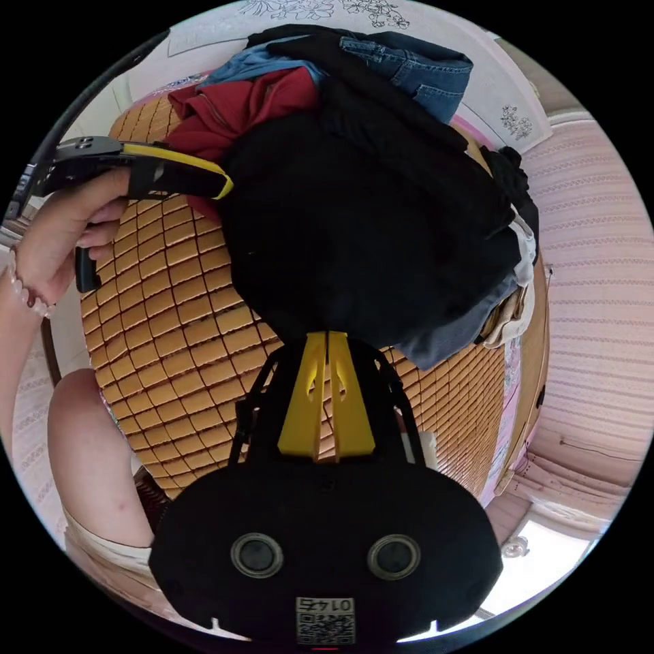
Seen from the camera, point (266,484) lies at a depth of 0.04 m.
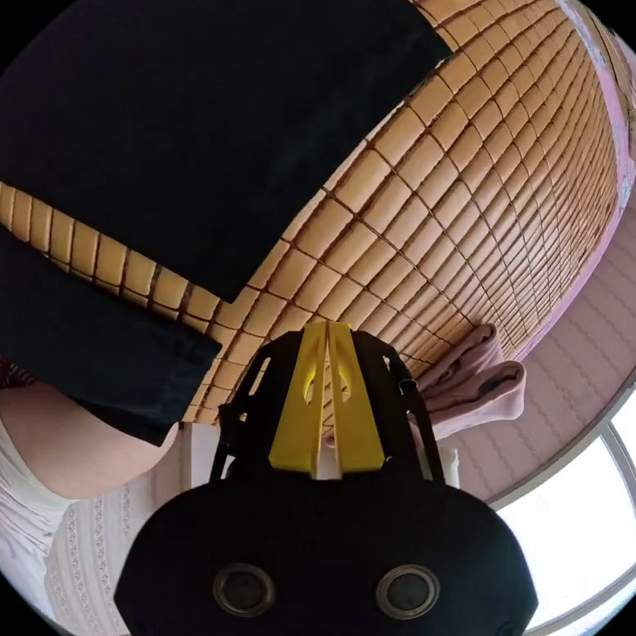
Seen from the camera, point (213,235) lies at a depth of 0.14 m.
